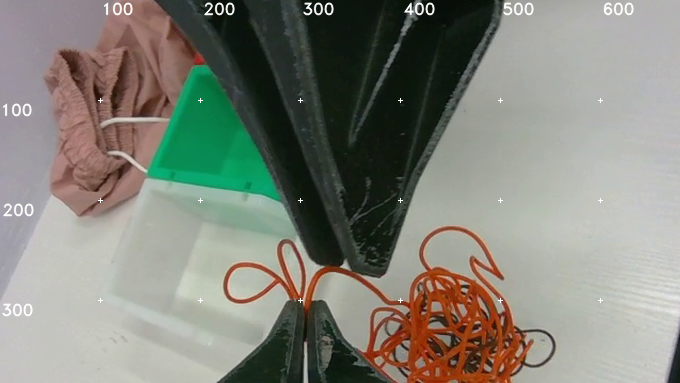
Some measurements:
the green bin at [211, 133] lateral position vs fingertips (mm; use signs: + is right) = -100
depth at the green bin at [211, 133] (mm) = 469
